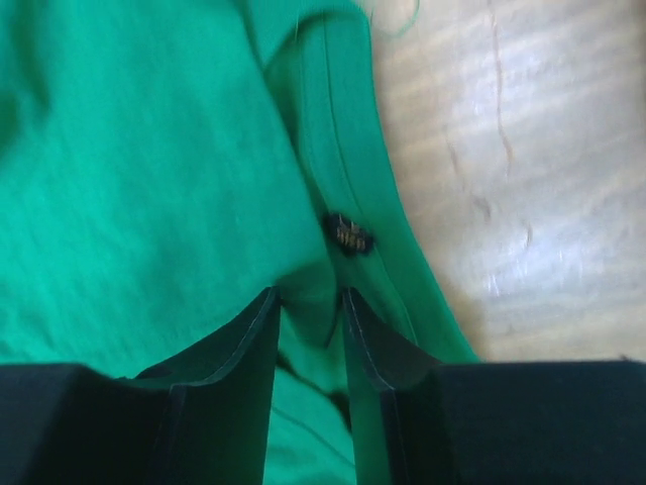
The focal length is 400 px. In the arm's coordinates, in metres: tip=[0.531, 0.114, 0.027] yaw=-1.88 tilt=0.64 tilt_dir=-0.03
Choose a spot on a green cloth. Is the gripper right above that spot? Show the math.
Green cloth: pixel (183, 138)
Spot straight below the gripper: (309, 297)
Offset right in the image ~ -0.040 m
Offset up in the image ~ 0.057 m
Image right, in the arm's axes = (cos(yaw), sin(yaw)) = (cos(-1.88), sin(-1.88)) = (-0.304, -0.953)
Image up, in the arm's axes = (-sin(yaw), cos(yaw)) = (0.953, -0.304)
Move = offset right * image right + offset up * image up = -0.040 * (-0.304, -0.953) + 0.057 * (0.953, -0.304) = (0.066, 0.021) m
Target = tip + move = (0.531, 0.114) + (0.066, 0.021) = (0.597, 0.135) m
Distance to move = sqrt(0.066**2 + 0.021**2) = 0.069 m
Lined up (within 0.02 m)? 0.069 >= 0.02, so no
